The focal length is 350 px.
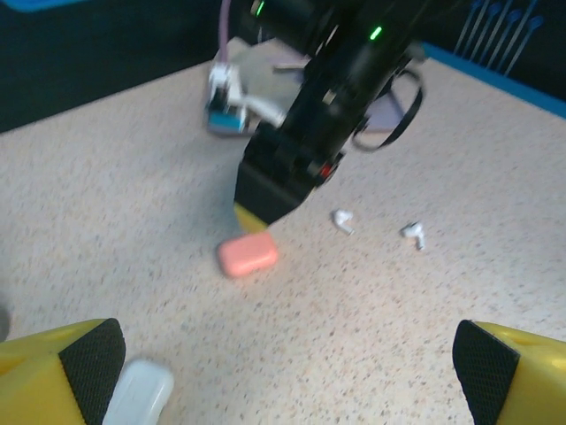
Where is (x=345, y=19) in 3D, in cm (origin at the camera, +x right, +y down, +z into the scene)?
(4.7, -14.4, 25.6)

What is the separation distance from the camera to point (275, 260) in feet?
1.166

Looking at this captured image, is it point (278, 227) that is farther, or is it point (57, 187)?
point (57, 187)

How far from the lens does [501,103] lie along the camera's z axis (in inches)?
22.72

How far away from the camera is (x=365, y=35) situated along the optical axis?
0.245m

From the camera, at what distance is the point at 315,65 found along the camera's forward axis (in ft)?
0.901

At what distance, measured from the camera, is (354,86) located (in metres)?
0.258

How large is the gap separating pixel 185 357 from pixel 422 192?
1.100ft

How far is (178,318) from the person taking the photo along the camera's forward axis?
0.327 m

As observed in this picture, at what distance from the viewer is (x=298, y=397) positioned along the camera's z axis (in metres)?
0.285

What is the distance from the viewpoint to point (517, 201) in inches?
17.03

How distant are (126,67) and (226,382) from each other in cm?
51.0

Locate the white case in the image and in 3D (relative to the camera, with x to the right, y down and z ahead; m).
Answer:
(136, 393), at (-0.114, 0.141, 0.266)

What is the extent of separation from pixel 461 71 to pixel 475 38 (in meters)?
0.063

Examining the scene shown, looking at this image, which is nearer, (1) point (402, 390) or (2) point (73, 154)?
(1) point (402, 390)

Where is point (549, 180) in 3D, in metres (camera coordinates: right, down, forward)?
(0.359, -0.043, 0.459)

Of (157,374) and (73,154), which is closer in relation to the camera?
(157,374)

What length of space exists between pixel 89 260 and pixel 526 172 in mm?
561
